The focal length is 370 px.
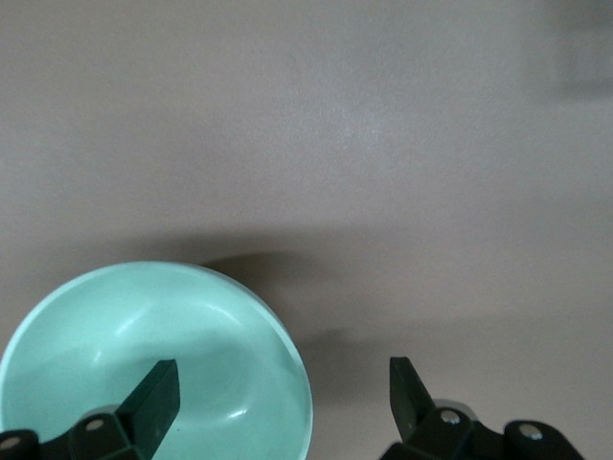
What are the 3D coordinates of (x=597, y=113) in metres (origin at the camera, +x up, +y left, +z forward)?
(0.061, -0.149, 0.189)

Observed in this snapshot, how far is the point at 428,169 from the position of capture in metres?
0.191

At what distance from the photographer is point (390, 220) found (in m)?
0.194

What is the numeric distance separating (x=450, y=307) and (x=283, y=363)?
0.094 m

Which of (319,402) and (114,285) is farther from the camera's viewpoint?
(319,402)

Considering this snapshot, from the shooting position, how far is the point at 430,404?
11.4 centimetres

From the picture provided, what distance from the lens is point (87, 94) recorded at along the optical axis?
18.4 cm

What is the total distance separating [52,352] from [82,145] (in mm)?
101

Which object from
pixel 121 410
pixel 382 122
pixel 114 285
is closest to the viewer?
pixel 121 410

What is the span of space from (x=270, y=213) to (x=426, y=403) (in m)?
0.115

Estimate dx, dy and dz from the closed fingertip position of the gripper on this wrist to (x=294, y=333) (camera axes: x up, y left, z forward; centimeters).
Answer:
(0.5, -0.3, 3.7)

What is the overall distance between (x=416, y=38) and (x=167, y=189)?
14.7 centimetres

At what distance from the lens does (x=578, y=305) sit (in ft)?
0.659

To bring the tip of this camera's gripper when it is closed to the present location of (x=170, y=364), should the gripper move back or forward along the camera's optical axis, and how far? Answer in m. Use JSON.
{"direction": "back", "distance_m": 0.021}

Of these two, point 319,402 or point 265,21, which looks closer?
point 265,21

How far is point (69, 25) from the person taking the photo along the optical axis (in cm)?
18.0

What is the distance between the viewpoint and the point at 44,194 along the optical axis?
0.189 m

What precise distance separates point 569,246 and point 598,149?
0.053 metres

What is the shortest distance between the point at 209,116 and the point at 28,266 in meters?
0.124

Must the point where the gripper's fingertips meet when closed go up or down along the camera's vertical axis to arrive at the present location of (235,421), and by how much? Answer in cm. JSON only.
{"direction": "down", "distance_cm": 4.1}

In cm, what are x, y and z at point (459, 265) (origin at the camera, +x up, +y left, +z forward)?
(-1.8, -8.0, 19.7)

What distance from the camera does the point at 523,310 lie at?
20.1 centimetres

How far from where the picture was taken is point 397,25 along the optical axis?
18.3 centimetres

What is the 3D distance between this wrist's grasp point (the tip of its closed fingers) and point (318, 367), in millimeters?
45

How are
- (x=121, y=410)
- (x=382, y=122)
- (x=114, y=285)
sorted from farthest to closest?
(x=382, y=122) → (x=114, y=285) → (x=121, y=410)

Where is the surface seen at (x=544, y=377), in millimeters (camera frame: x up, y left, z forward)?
(-81, -132, 205)

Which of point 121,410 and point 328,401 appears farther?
point 328,401
